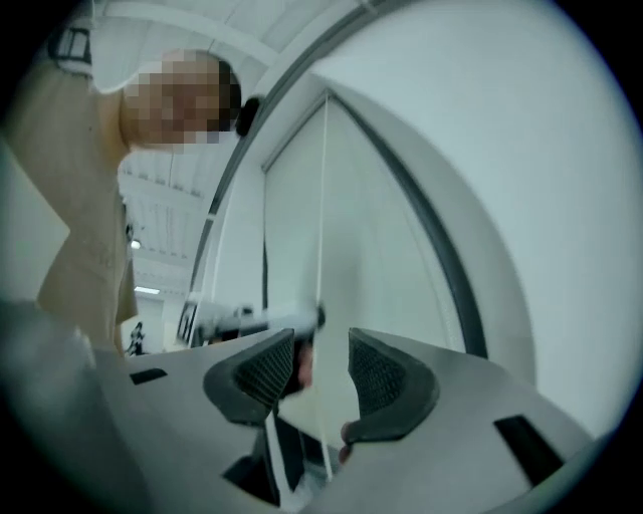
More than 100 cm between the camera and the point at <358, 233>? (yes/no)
no
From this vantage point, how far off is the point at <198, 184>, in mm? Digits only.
1439
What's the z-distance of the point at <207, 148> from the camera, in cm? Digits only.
111.8
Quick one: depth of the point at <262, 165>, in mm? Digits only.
1153
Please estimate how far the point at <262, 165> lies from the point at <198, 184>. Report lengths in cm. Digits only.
99.1
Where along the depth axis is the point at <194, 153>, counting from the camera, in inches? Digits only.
43.9
